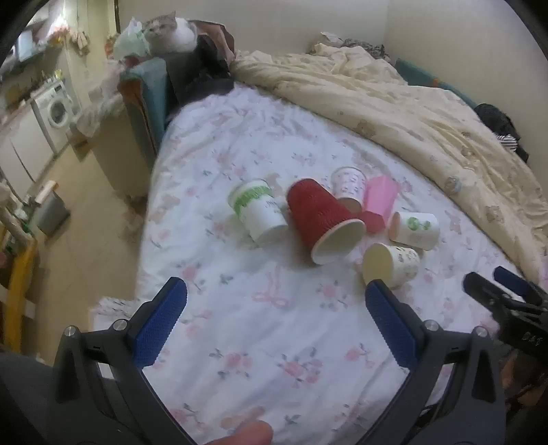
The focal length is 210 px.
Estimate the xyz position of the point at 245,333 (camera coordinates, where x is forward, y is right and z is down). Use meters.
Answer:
(0.229, -0.037, 0.138)

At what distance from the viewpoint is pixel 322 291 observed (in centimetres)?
27.9

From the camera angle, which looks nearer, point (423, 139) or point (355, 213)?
point (355, 213)

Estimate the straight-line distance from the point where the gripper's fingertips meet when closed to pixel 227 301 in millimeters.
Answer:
153

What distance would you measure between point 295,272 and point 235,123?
42.1cm

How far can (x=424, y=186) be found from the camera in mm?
419

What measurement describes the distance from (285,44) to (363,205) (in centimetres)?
143.4

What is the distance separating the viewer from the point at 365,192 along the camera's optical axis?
1.139 feet

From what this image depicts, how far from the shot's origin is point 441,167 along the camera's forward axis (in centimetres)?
39.7

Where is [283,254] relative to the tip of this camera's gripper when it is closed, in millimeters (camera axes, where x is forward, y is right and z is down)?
(177, 12, 16)

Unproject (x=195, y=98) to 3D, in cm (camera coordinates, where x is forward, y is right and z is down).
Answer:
(60.6, -27.5, -42.2)

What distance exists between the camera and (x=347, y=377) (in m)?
0.196

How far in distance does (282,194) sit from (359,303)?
0.752ft

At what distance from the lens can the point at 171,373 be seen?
6.63 inches

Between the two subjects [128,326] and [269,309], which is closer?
[128,326]

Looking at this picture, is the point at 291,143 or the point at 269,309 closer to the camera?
the point at 269,309

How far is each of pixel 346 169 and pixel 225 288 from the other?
0.902 ft

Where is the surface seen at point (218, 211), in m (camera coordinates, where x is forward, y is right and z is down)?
(0.339, -0.093, -0.015)

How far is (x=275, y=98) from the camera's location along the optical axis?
0.668 m

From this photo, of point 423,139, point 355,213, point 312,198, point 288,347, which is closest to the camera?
point 288,347

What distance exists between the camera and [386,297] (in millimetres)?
86

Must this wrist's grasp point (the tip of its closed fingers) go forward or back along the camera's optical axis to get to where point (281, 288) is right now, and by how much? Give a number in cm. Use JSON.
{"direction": "forward", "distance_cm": 14.5}

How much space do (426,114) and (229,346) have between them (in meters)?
0.928

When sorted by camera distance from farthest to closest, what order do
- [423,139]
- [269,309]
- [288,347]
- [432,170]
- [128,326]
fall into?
[423,139]
[432,170]
[269,309]
[288,347]
[128,326]

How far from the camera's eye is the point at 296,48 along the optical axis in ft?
3.724

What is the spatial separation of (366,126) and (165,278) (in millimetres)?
583

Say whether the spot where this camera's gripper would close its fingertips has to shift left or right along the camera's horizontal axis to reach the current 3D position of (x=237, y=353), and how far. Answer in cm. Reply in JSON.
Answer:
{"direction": "left", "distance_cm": 4.4}
